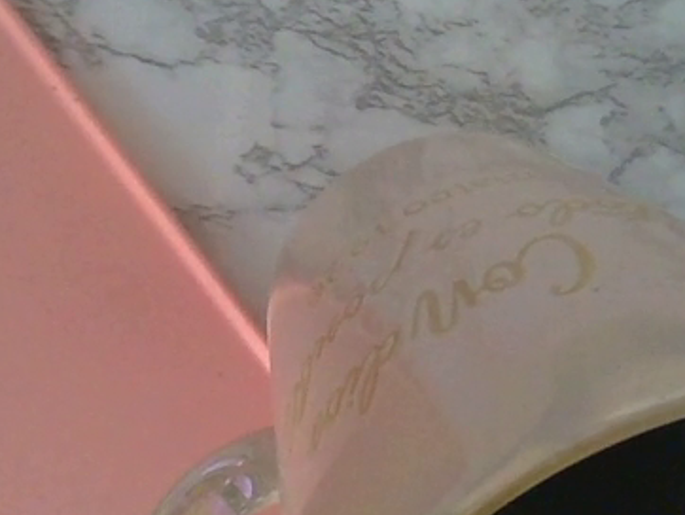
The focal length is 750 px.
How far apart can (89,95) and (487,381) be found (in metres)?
0.19

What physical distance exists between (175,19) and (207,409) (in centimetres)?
12.0

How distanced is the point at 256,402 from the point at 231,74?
0.10 m

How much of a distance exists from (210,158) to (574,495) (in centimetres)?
14.7

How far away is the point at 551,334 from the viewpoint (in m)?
0.08

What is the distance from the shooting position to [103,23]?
229mm

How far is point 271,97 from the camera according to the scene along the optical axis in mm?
230

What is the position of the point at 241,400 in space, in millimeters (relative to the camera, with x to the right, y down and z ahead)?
(-32, 45, 230)

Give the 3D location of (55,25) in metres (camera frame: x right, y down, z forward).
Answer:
(-0.088, -0.070, 0.229)

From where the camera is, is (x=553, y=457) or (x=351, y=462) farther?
(x=351, y=462)

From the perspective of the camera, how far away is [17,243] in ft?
0.75

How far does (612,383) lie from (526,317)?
0.056 feet

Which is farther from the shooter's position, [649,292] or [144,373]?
[144,373]

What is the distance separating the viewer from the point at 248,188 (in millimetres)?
231

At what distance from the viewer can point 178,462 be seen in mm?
230

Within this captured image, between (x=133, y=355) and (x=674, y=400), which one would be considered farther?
(x=133, y=355)

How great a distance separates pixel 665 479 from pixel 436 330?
0.216 ft

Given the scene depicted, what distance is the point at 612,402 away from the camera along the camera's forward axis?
0.07m

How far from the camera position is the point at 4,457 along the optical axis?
0.23 m

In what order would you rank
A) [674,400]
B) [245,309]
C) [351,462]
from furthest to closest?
[245,309], [351,462], [674,400]

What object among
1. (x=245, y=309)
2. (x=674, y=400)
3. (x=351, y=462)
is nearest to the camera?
(x=674, y=400)

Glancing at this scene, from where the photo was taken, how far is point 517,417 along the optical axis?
0.231 feet

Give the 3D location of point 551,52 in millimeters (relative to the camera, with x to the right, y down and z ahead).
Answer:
(63, -61, 230)
